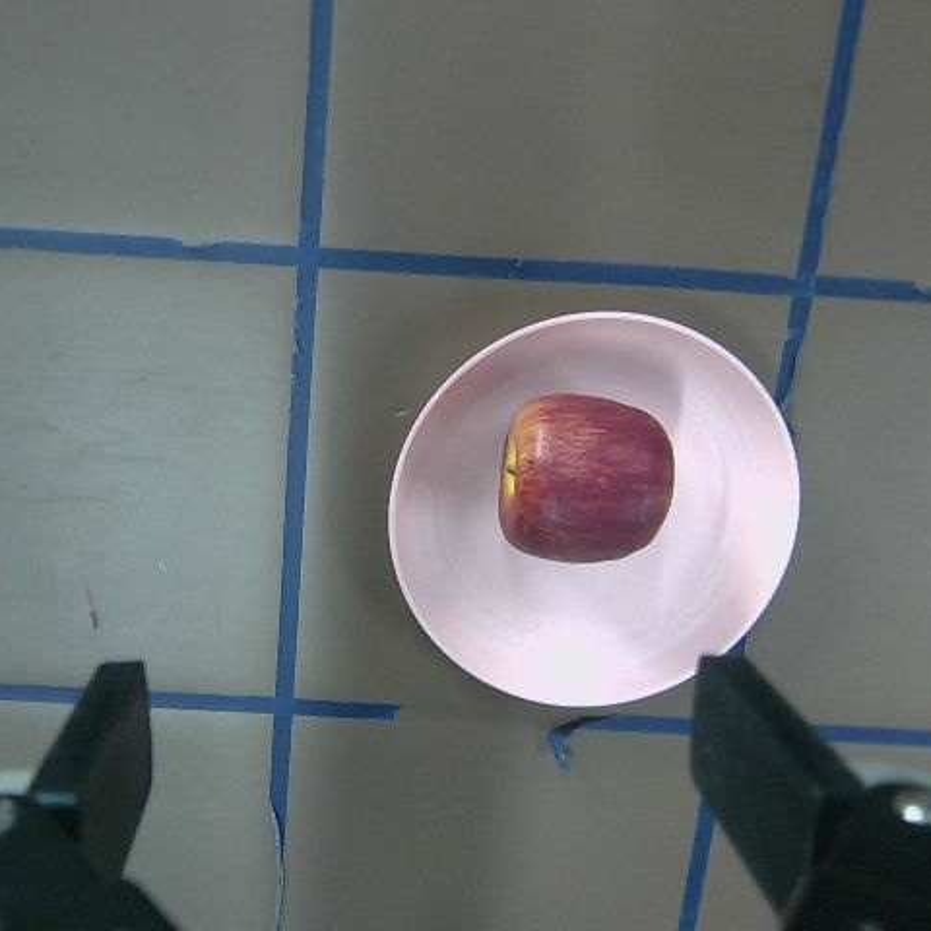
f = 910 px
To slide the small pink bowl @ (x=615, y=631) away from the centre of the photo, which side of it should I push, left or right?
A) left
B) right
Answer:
A)
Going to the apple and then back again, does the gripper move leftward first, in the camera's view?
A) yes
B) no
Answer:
B)
